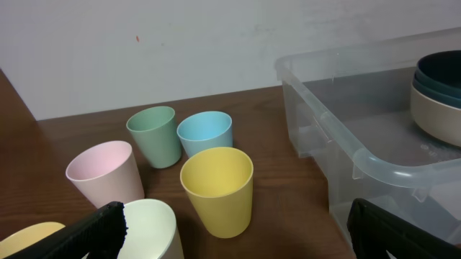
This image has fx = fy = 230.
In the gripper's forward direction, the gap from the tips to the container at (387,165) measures 53 mm.
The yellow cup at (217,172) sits 191 mm from the gripper's fingertips.
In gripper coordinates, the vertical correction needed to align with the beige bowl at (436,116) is 46 mm down.
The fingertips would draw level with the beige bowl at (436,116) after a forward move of 213 mm.
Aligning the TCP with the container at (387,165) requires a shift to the right.
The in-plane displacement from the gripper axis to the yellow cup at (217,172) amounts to 18 mm left and 99 mm down.
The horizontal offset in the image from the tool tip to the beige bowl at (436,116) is 270 mm right.
